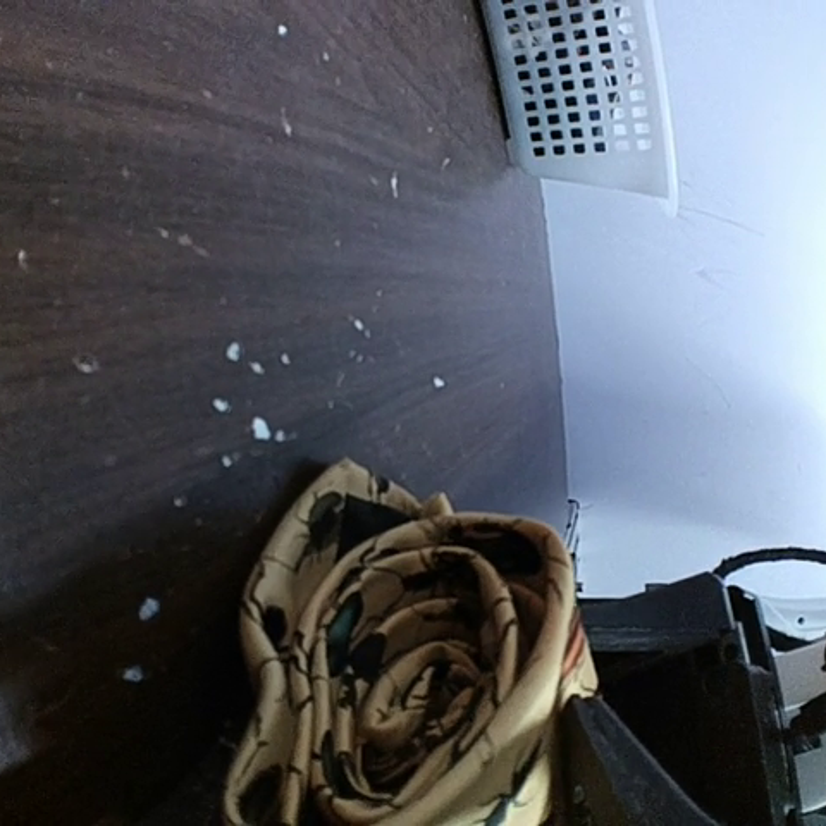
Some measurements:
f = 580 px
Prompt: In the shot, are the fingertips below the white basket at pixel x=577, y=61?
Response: Yes.

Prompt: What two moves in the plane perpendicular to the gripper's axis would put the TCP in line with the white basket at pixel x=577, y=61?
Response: Right: 3.4 inches, up: 6.5 inches.

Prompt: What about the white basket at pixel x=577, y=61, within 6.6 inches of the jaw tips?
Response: No.

